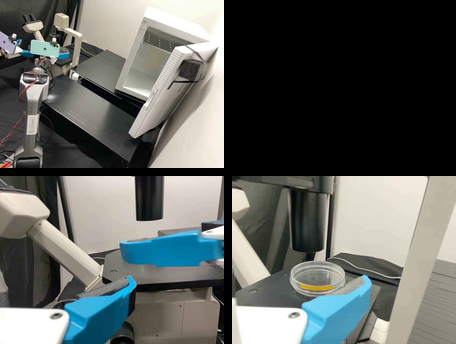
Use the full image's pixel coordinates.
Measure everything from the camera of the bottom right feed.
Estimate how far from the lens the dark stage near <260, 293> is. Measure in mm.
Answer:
227 millimetres.
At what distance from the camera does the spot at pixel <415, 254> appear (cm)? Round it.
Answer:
15 centimetres.
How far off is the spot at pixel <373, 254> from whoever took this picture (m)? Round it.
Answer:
0.91 metres.
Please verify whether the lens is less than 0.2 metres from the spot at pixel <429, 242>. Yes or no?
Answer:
Yes.
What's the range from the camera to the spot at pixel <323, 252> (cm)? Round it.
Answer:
103 centimetres.
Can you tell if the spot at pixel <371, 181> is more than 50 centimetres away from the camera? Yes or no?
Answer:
Yes.
